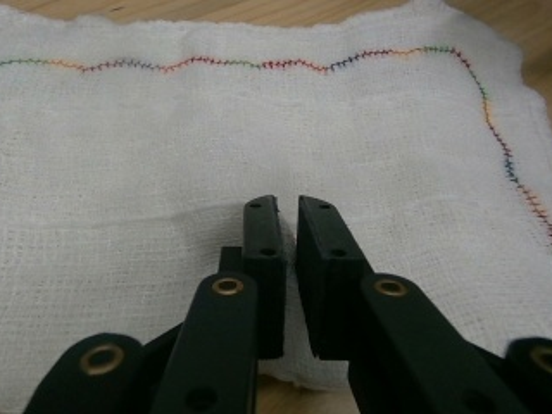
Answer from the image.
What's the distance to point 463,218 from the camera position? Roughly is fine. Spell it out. eleven centimetres
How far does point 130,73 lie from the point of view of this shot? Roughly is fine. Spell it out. sixteen centimetres
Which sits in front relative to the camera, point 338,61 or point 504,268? point 504,268
